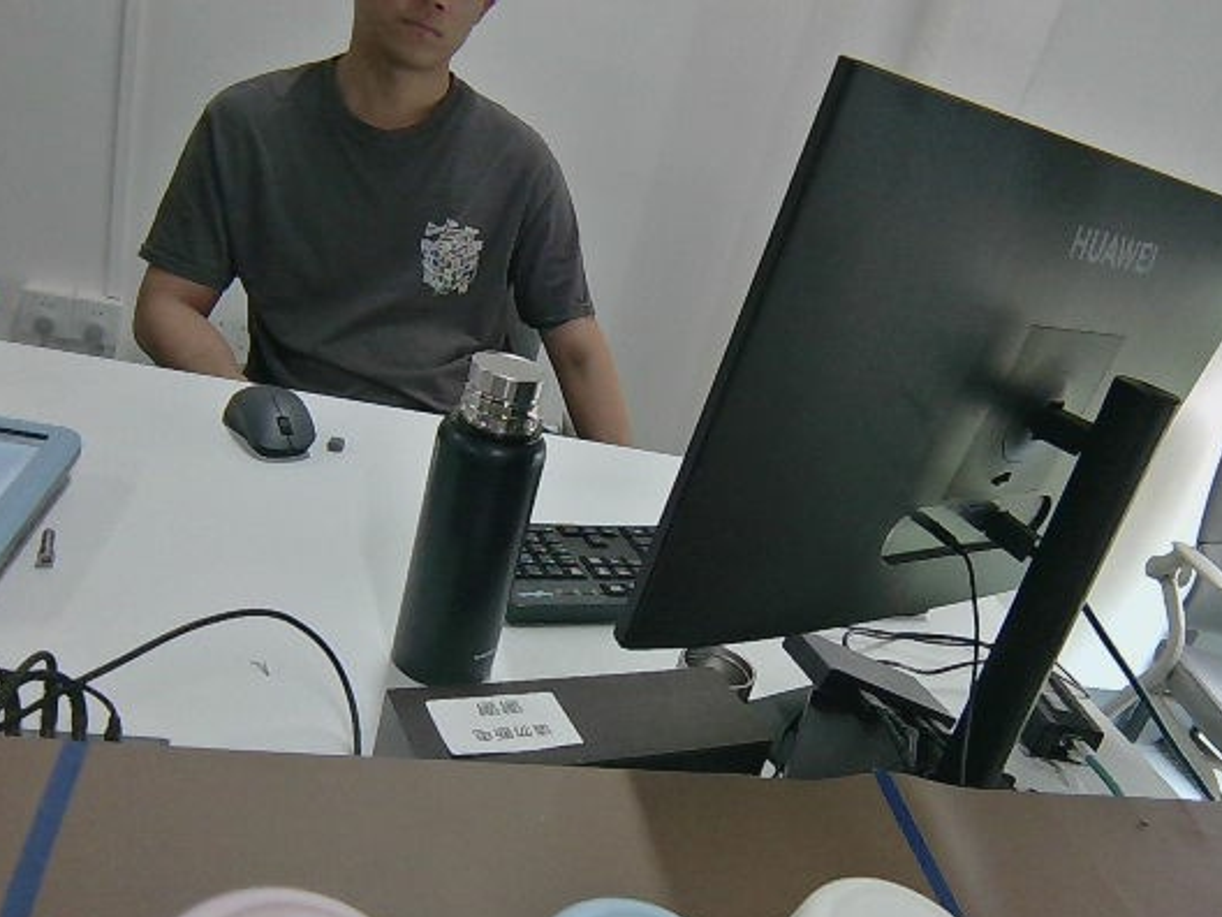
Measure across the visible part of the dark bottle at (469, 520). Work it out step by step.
Real span: about 6.6 cm
Edge pixels: (421, 508), (522, 533)
Apparent span = sqrt((522 - 421)^2 + (533 - 508)^2) = 104 px
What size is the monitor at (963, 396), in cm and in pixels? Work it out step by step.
Real span: about 31.3 cm
Edge pixels: (877, 617), (1065, 138)
Apparent span = sqrt((1065 - 877)^2 + (617 - 138)^2) = 515 px
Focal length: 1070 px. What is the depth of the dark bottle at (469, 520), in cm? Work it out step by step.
Depth = focal length * real span / apparent span = 1070 * 6.6 / 104 = 67.9 cm
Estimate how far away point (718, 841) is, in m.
0.523
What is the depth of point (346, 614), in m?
0.779
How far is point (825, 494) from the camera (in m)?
0.605
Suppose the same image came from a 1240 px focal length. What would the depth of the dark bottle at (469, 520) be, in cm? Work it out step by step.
Depth = focal length * real span / apparent span = 1240 * 6.6 / 104 = 78.7 cm
